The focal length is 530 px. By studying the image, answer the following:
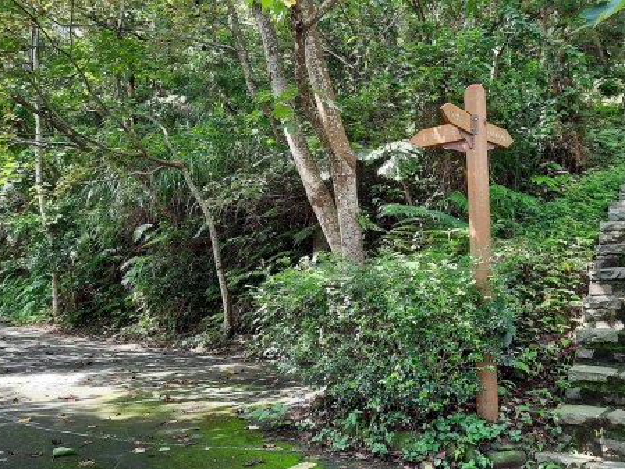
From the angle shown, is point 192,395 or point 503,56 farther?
point 503,56

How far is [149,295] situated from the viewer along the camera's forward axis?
31.0 feet

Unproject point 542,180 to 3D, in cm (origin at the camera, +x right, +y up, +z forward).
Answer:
(280, 66, 633)

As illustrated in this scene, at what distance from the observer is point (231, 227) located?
9.25 metres

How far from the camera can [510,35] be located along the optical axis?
6863mm

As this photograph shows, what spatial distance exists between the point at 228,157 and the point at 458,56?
13.7 ft

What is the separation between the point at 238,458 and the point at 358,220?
101 inches

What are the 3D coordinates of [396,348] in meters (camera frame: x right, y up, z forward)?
(0.61, -0.84, 3.86)

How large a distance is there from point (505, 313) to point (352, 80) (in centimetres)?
542

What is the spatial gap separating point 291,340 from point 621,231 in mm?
3428

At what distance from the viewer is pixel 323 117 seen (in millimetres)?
5305

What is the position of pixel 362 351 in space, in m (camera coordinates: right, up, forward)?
(0.38, -0.87, 3.95)

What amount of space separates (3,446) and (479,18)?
7.48m

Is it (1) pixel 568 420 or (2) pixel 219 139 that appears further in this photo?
(2) pixel 219 139

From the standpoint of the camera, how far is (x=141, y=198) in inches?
392

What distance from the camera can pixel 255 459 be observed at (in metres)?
3.73

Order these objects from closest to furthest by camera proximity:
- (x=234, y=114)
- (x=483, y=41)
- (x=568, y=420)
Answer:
(x=568, y=420)
(x=483, y=41)
(x=234, y=114)

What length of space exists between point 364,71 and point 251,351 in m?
4.52

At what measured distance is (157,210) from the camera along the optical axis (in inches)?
387

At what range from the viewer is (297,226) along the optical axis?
8458 mm

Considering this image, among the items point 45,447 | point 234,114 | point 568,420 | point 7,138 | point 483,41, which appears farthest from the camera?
point 234,114

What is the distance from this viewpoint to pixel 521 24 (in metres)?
6.70

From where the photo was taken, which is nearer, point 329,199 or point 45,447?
point 45,447
